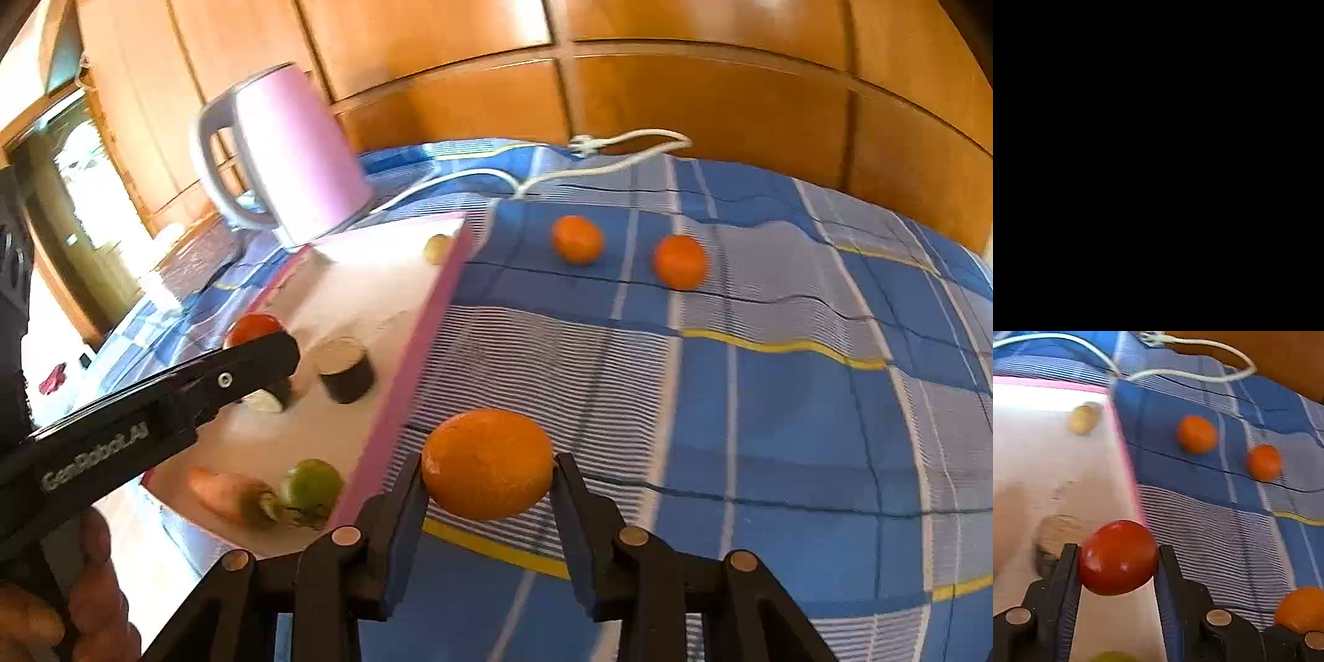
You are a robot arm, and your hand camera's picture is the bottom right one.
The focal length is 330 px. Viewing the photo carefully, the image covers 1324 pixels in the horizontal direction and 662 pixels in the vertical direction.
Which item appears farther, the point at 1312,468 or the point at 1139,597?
the point at 1312,468

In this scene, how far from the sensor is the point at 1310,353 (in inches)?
20.58

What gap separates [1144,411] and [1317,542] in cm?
22.8

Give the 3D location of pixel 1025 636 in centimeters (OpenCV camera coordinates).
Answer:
(-3.2, 3.5, 7.2)

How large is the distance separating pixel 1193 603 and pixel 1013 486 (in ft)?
0.601

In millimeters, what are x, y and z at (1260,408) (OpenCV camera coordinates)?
(152, -125, 455)

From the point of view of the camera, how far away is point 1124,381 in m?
0.347

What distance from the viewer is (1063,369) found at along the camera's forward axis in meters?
0.328

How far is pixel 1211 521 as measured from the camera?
0.280 metres

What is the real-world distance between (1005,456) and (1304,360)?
54.0 centimetres

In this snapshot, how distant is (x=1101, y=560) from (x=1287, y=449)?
36.7cm

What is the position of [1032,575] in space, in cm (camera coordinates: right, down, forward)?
(-7.6, 5.0, 18.7)

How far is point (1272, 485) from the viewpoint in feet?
1.144

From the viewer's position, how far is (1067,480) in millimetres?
248

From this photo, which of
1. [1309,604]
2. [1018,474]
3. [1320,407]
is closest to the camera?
[1309,604]

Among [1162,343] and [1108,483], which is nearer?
[1108,483]

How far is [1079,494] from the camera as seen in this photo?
9.57 inches

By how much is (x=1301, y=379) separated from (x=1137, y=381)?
14.04 inches

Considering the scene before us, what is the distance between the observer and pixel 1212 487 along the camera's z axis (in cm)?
31.2

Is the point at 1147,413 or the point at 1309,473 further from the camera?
the point at 1309,473

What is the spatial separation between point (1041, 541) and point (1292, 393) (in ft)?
1.683

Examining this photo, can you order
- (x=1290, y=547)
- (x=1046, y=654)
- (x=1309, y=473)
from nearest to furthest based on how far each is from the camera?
(x=1046, y=654), (x=1290, y=547), (x=1309, y=473)

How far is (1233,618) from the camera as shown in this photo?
0.269 ft
